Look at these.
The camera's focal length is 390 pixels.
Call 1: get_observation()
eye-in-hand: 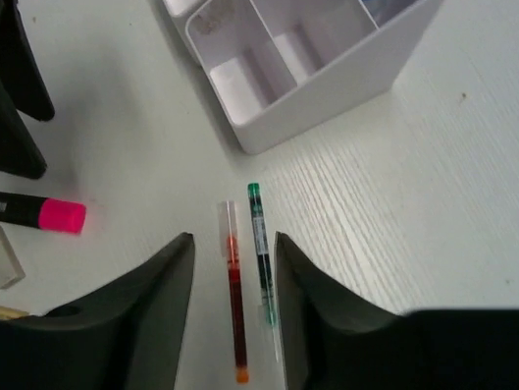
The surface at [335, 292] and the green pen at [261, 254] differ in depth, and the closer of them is the surface at [335, 292].
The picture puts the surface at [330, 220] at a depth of 31.3 centimetres.
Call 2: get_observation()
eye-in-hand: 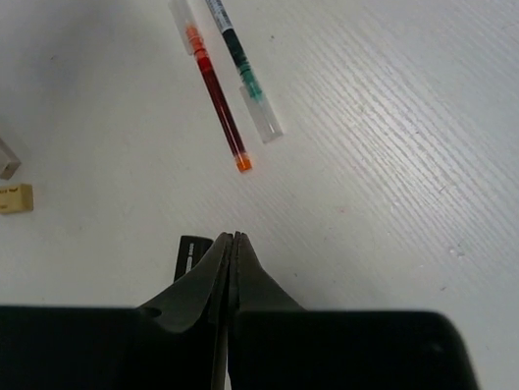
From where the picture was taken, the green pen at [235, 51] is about 26.8 centimetres away.
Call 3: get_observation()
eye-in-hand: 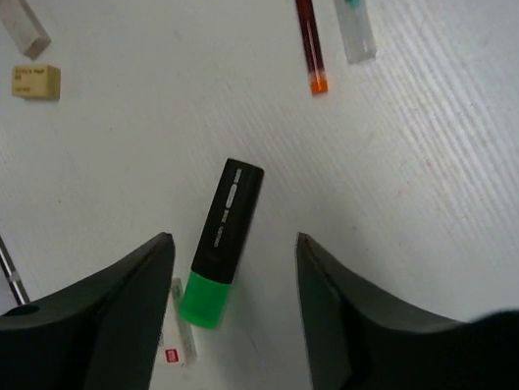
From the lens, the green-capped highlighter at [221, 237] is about 23.1 centimetres away.
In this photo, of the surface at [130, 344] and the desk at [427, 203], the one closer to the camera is the surface at [130, 344].
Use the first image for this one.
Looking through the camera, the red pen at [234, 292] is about 30.2 centimetres away.
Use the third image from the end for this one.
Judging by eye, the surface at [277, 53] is 26.6 centimetres from the camera.
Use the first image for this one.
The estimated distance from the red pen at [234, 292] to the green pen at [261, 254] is 3.7 centimetres.
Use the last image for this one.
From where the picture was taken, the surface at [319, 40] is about 21.8 centimetres away.
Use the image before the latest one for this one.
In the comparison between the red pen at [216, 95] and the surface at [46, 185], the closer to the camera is the red pen at [216, 95].
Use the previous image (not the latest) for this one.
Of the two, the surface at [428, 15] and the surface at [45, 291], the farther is the surface at [45, 291].
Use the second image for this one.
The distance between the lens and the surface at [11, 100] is 32.7 centimetres.
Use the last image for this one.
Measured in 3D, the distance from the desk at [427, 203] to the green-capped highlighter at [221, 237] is 11.7 centimetres.
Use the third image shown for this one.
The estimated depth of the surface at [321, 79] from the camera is 21.6 centimetres.
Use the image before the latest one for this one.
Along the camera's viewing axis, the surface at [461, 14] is 23.9 centimetres out.
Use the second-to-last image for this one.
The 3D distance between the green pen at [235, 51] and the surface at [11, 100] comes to 20.8 centimetres.
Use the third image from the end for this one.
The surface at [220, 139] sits 33.4 centimetres from the camera.
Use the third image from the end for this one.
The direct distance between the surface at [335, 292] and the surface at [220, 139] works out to 25.8 centimetres.
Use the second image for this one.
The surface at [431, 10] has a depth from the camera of 24.4 centimetres.
